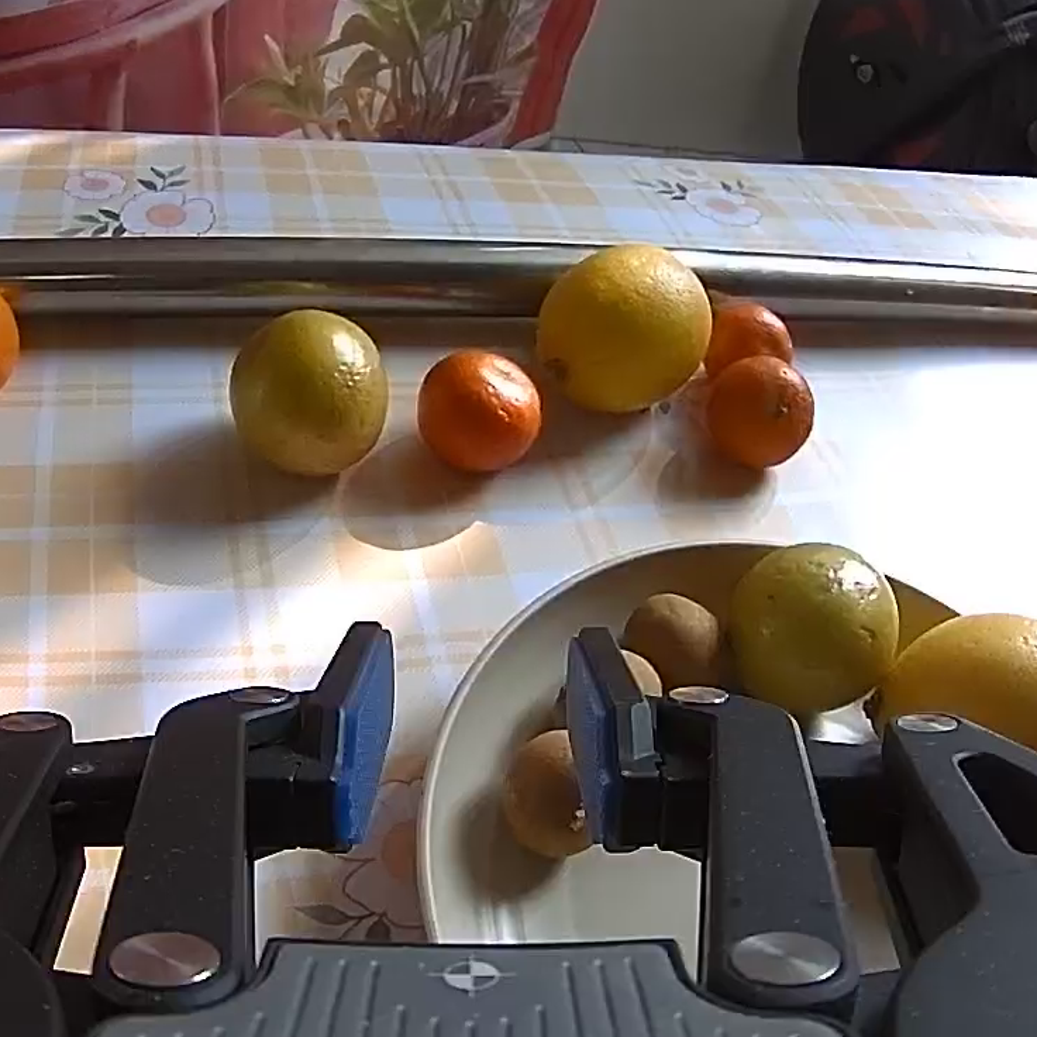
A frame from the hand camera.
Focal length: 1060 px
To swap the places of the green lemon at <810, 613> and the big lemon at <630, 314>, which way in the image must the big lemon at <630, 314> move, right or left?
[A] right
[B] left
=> A
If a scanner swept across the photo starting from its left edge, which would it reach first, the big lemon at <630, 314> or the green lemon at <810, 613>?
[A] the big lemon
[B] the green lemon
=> A
